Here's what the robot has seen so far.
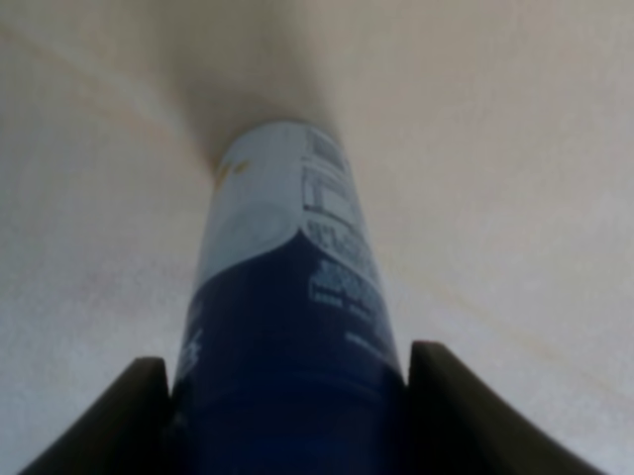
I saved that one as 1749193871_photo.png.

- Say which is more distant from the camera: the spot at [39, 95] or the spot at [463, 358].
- the spot at [463, 358]
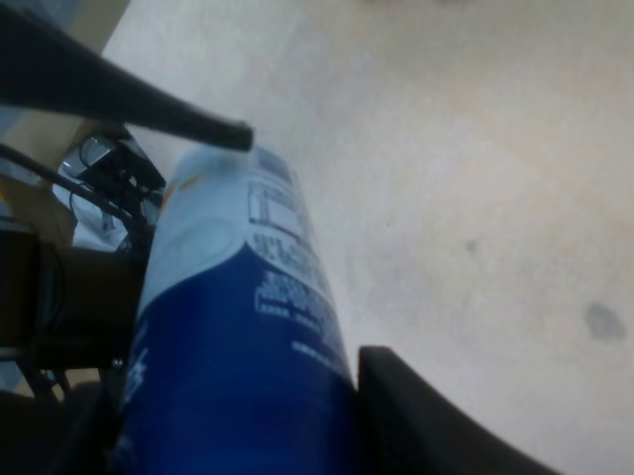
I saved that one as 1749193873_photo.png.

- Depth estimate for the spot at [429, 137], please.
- 18.3 inches
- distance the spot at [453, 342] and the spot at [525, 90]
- 7.2 inches
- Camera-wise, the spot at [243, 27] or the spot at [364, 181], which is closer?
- the spot at [364, 181]
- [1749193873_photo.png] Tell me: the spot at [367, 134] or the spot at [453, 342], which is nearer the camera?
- the spot at [453, 342]
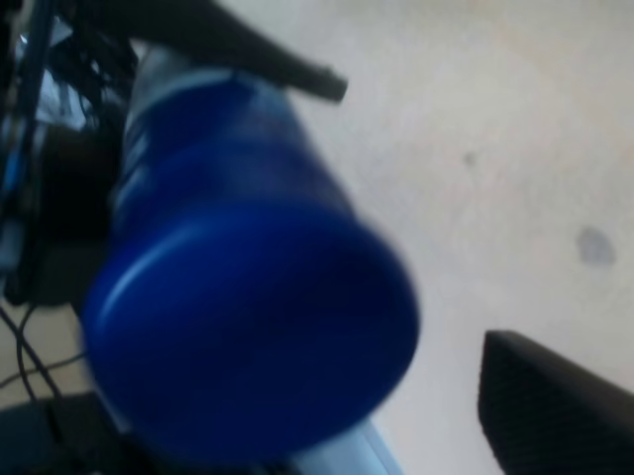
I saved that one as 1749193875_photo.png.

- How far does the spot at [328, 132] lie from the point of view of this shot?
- 18.8 inches
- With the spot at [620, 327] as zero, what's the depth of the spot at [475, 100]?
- 2.3 inches
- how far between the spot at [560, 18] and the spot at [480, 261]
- 6.3 inches
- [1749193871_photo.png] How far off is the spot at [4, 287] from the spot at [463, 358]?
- 8.2 inches
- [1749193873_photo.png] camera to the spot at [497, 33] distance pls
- 17.4 inches
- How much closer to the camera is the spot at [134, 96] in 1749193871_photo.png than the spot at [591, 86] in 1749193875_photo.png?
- 5.9 inches
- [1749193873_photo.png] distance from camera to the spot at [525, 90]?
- 16.7 inches
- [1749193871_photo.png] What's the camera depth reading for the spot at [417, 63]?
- 9.0 inches
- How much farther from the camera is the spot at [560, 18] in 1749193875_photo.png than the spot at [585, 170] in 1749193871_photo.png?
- 5.0 inches
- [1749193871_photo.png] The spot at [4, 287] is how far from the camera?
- 10.0 inches
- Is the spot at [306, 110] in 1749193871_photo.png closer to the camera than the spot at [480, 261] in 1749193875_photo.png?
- yes
